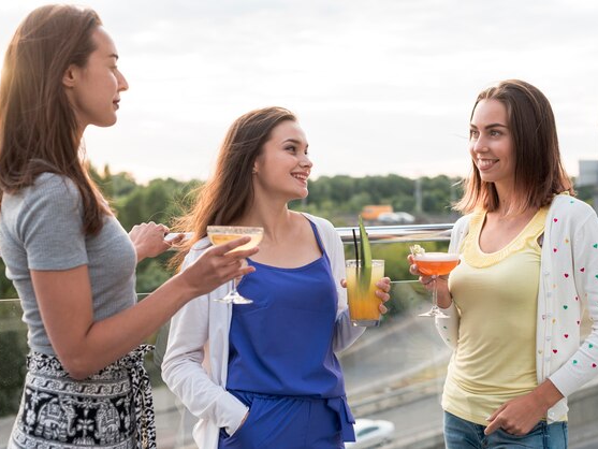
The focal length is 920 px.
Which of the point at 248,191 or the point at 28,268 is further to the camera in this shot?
the point at 248,191

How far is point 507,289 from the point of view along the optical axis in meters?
2.58

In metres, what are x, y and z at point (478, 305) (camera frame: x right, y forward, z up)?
(0.52, 2.64, -0.23)

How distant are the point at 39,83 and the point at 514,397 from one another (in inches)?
59.9

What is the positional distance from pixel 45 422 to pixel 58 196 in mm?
501

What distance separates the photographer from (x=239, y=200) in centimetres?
271

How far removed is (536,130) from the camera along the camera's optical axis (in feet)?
8.77

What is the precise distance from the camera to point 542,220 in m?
2.63

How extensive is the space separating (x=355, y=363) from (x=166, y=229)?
1.34 meters

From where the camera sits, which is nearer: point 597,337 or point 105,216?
point 105,216

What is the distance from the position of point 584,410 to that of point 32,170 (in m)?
2.88

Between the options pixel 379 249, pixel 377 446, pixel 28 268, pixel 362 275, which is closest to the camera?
pixel 28 268

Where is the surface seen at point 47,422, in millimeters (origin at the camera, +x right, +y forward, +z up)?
(-539, 1969, -425)

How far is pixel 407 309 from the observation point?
3.63 meters

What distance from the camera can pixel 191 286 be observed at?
1.95 metres

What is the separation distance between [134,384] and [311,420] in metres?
0.62

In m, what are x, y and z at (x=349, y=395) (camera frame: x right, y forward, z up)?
(0.20, 3.59, -0.67)

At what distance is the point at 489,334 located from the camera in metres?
2.61

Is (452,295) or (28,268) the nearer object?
(28,268)

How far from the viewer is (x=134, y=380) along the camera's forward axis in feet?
6.90

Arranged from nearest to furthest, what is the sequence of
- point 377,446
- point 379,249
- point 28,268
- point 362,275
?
point 28,268 → point 362,275 → point 377,446 → point 379,249

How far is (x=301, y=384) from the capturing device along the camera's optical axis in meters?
2.51

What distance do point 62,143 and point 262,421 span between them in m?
0.99
